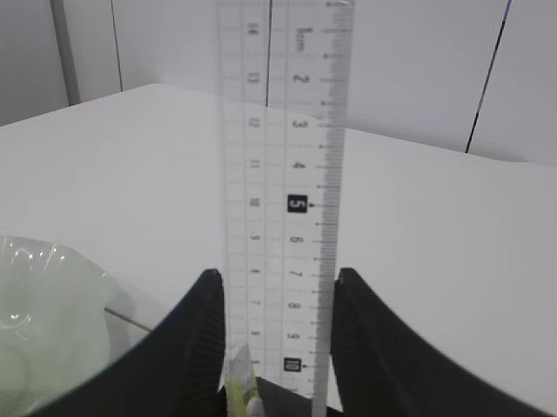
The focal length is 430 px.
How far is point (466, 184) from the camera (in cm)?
61.8
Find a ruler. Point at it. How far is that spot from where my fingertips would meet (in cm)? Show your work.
Where the fingertips would meet: pixel (275, 281), depth ≈ 12.1 cm
Ruler: pixel (283, 48), depth ≈ 10.0 cm
Forward = object depth - fingertip depth = 10.0 - 12.1 = -2.1 cm
Right of the fingertips ≈ 0.2 cm
Down from the fingertips ≈ -5.9 cm
Straight-line distance = √(forward² + right² + down²) = √((-2.1)² + 0.2² + (-5.9)²) = 6.3 cm
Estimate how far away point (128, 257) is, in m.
0.432
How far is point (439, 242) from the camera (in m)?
0.483
